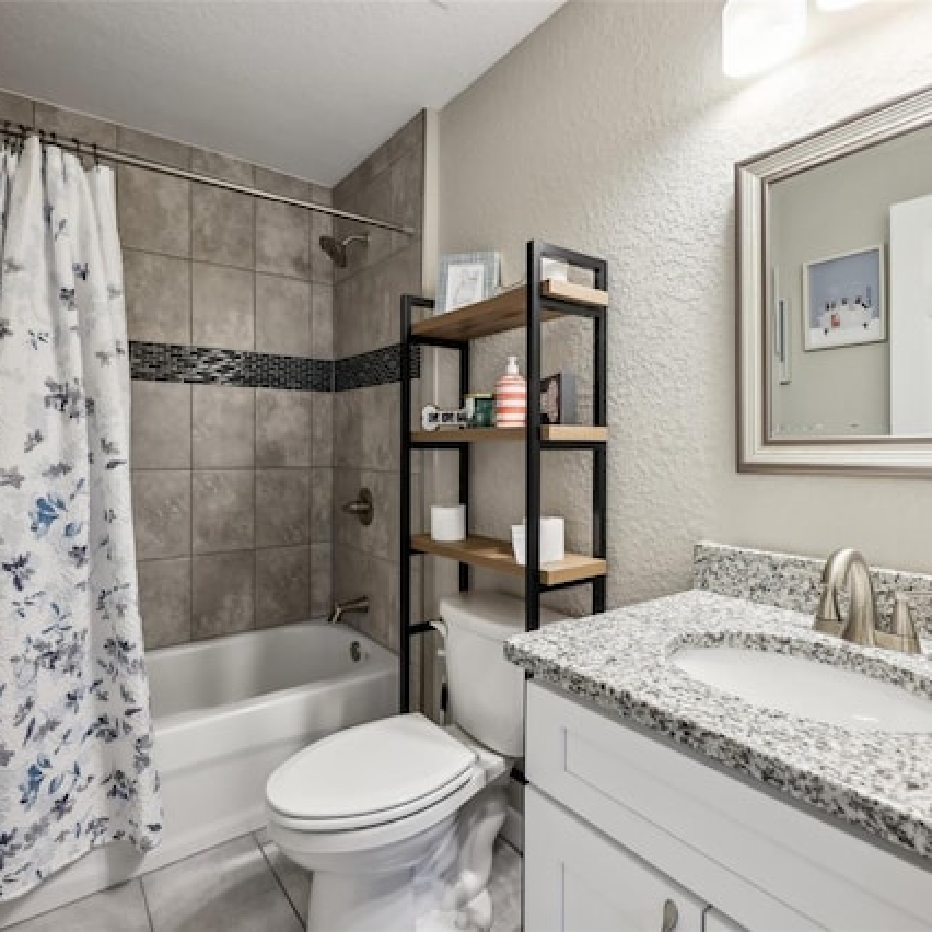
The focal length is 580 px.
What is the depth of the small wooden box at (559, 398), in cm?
140.8
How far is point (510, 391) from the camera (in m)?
1.429
